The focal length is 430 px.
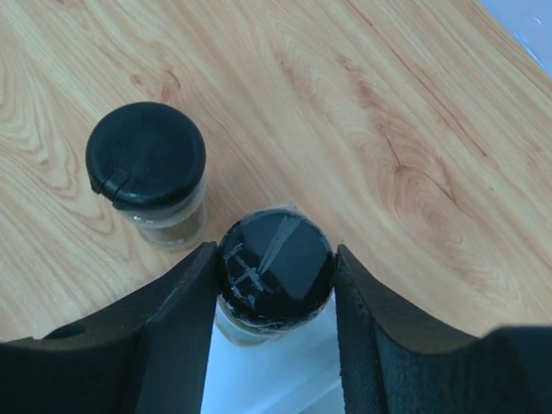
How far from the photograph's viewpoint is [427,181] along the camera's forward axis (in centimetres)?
28.1

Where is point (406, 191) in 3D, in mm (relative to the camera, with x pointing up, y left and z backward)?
(10, -86, -277)

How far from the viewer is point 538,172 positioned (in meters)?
0.295

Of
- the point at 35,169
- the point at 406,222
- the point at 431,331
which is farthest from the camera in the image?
the point at 406,222

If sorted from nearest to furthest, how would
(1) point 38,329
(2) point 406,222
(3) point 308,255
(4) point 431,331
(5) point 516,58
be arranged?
(4) point 431,331
(3) point 308,255
(1) point 38,329
(2) point 406,222
(5) point 516,58

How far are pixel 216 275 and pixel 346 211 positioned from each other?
0.464 ft

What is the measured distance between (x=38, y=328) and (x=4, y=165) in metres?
0.094

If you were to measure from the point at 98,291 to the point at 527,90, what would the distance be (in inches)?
12.78

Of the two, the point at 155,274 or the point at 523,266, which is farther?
the point at 523,266

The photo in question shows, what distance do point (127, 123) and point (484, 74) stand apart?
0.270 metres

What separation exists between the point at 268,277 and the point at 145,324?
6.1 cm

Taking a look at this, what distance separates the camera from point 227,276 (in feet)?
0.455

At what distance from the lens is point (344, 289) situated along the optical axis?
0.114 metres

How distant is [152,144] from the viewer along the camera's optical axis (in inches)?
5.91

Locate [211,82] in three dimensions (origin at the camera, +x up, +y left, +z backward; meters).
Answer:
(0.080, 0.041, -0.276)

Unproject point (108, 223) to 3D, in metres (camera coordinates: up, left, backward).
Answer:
(-0.009, 0.094, -0.245)

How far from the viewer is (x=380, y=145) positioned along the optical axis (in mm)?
282

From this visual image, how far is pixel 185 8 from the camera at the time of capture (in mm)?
288

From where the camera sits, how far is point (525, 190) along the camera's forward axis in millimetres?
289

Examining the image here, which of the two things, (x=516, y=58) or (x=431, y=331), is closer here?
(x=431, y=331)

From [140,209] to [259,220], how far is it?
1.63 inches

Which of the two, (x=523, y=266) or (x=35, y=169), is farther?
(x=523, y=266)

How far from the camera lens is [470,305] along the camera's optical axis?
0.863ft
